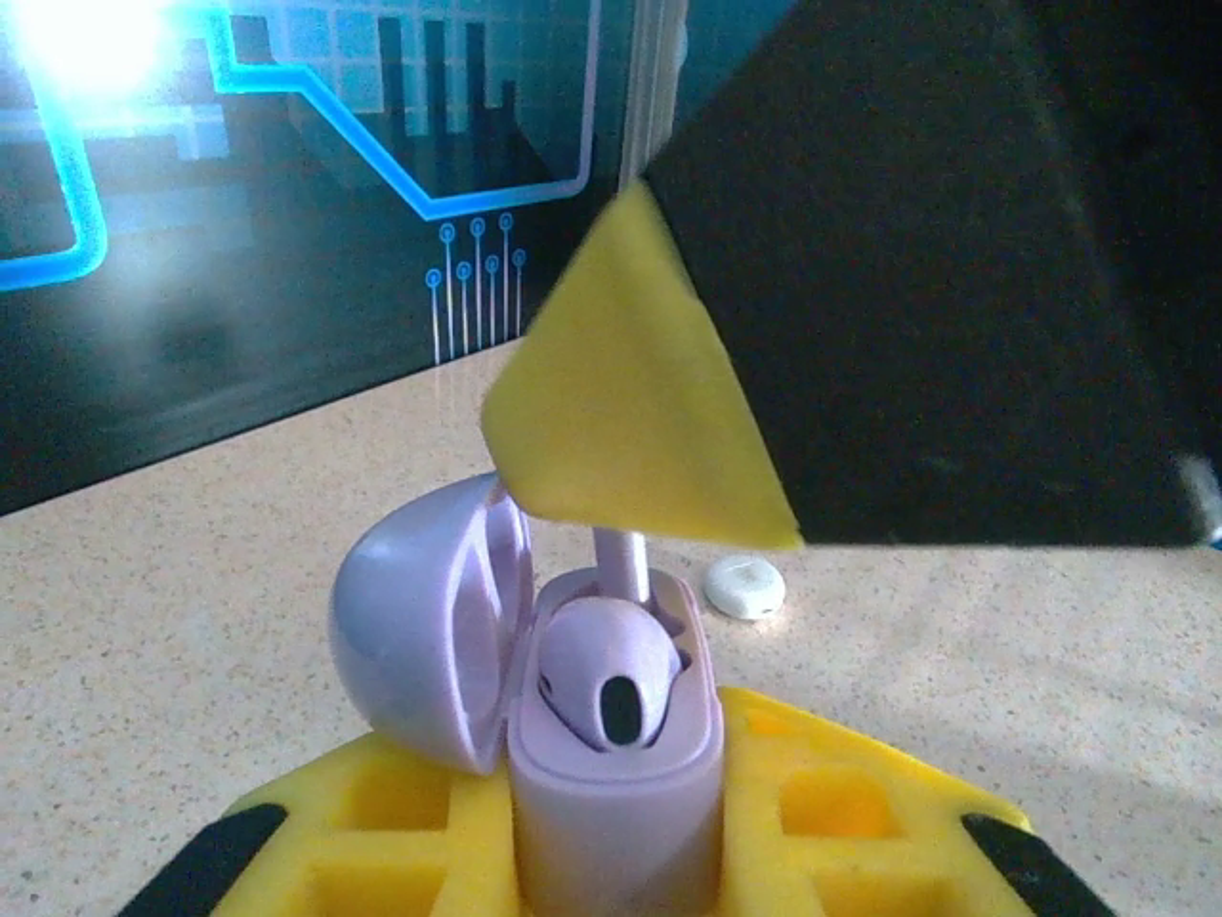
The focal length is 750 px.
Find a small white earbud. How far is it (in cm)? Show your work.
Location: (608, 658)
Edge pixels: (583, 739), (627, 601)
Apparent span = sqrt((627 - 583)**2 + (739 - 601)**2) = 145 px
True span ~ 1.3 cm
Distance = focal length * true span / apparent span = 750 * 1.3 / 145 = 6.7 cm
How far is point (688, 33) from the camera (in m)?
0.753
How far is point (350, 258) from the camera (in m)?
0.613
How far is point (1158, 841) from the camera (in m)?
0.351
